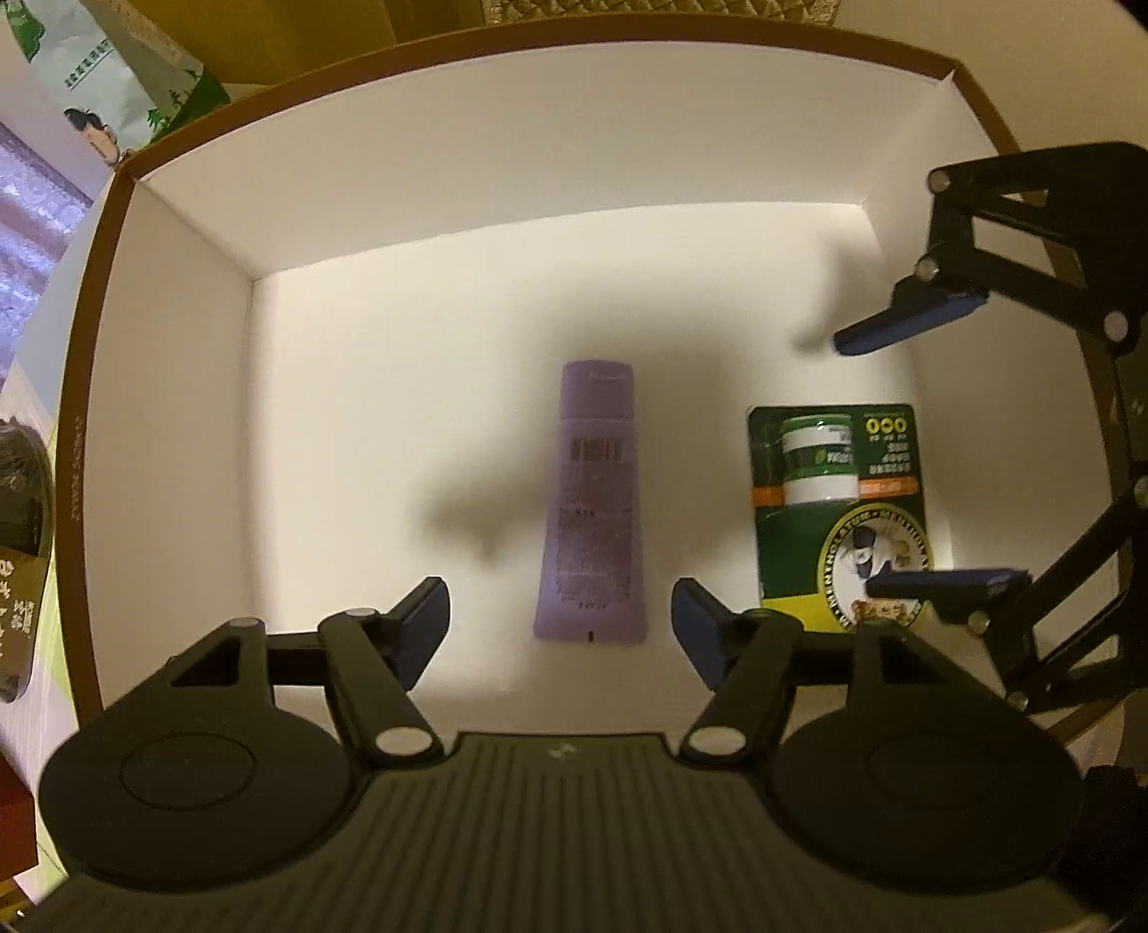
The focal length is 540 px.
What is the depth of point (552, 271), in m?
0.239
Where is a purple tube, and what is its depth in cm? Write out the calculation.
Position in the image: (593, 503)
Opposite edges: (589, 641), (603, 361)
Size in pixels = √((603 − 589)² + (641 − 361)²) = 280 px
Real size ≈ 11.1 cm
Distance = focal length × real size / size in pixels = 540 × 11.1 / 280 = 21.4 cm
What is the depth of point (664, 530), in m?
0.218
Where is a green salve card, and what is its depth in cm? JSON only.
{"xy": [836, 503], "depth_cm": 20.1}
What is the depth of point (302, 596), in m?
0.219
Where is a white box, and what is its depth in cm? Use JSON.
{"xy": [180, 402], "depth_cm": 18.1}
